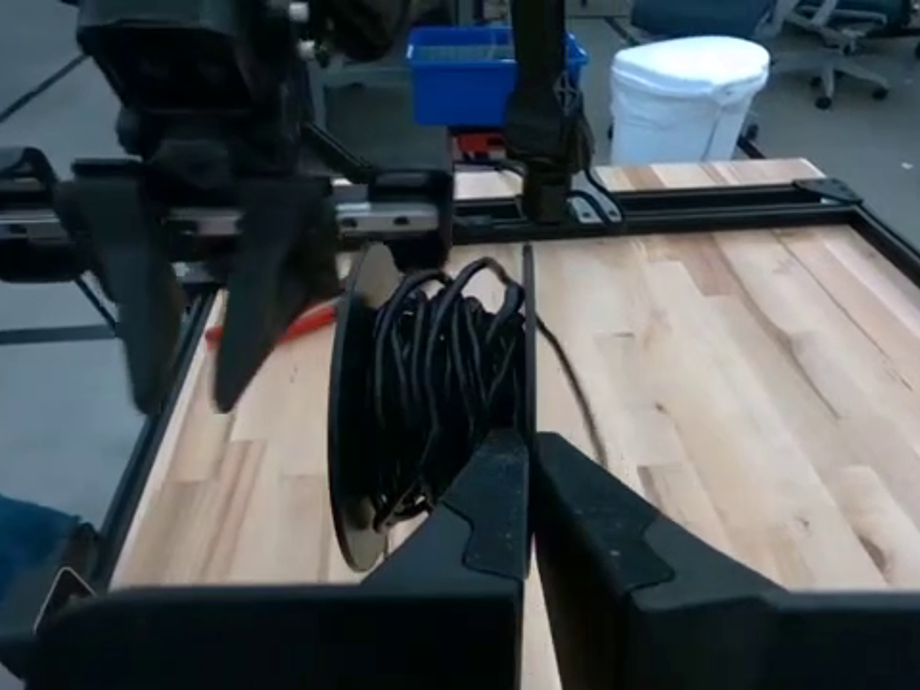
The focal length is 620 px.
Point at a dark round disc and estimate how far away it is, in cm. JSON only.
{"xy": [359, 529], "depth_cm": 12.1}
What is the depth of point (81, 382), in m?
1.634
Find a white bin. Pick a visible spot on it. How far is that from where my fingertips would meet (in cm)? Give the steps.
Where the fingertips would meet: pixel (530, 454), depth ≈ 10.9 cm
White bin: pixel (687, 79), depth ≈ 164.0 cm
Ahead = object depth - fingertip depth = 164.0 - 10.9 = 153.1 cm
Right of the fingertips ≈ 56.5 cm
Down from the fingertips ≈ -73.3 cm
Distance = sqrt(ahead^2 + right^2 + down^2) = sqrt(153.1^2 + 56.5^2 + (-73.3)^2) = 178.9 cm
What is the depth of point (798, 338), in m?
0.572
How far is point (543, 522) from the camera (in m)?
0.089
